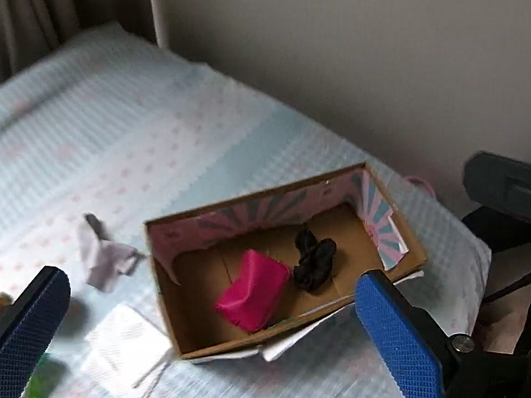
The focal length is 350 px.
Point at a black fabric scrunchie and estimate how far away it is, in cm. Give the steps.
Position in the image: (313, 259)
Opposite edges: (305, 292), (317, 239)
Apparent size = √((317 − 305)² + (292 − 239)²) = 54 px
Physical size ≈ 7.4 cm
Depth = focal length × physical size / apparent size = 350 × 7.4 / 54 = 48.0 cm
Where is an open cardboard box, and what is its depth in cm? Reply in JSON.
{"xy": [402, 265], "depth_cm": 39.7}
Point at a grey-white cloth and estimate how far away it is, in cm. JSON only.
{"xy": [106, 256], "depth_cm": 47.0}
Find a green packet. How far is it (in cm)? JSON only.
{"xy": [42, 389], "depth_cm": 36.6}
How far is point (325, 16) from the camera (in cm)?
60.0
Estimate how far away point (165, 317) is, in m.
0.345
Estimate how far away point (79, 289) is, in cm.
46.0
